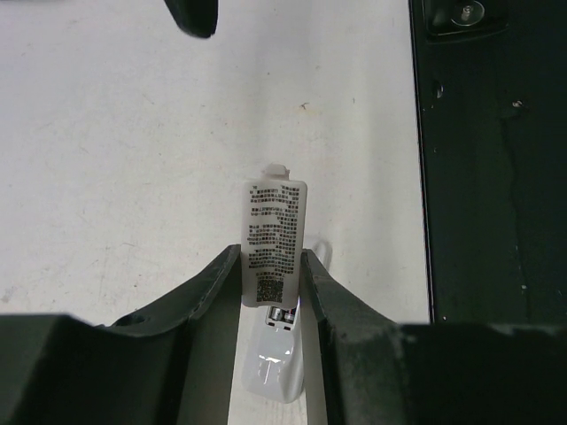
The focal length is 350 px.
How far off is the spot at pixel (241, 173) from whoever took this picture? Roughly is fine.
About 0.35 m
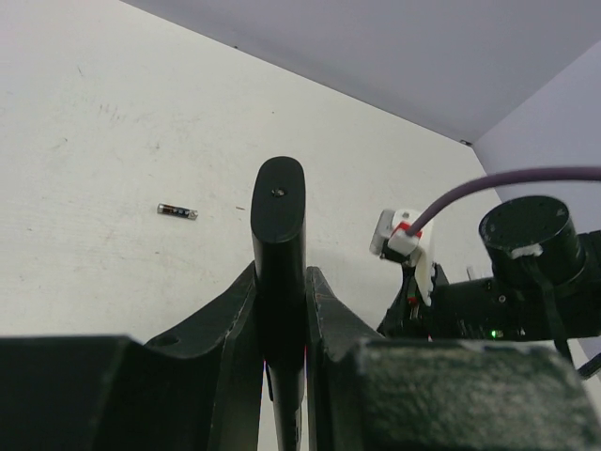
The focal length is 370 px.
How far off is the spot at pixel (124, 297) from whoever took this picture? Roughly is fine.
About 0.34 m
